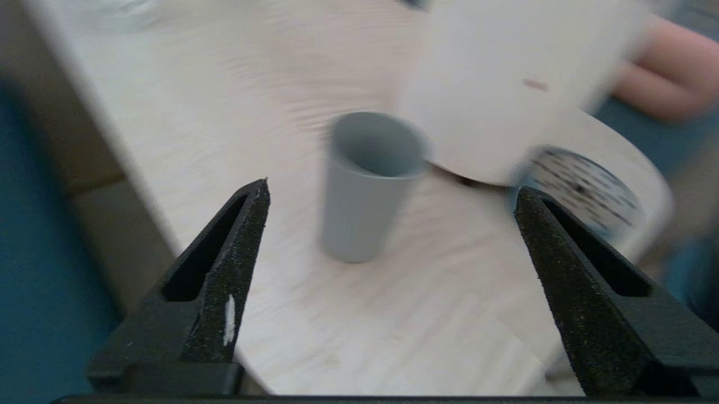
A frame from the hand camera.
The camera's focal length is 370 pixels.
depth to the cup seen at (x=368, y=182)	24.4 cm
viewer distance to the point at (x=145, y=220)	128.5 cm
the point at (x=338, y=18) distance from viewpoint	71.8 cm
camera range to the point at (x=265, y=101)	48.0 cm
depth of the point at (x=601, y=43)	30.1 cm
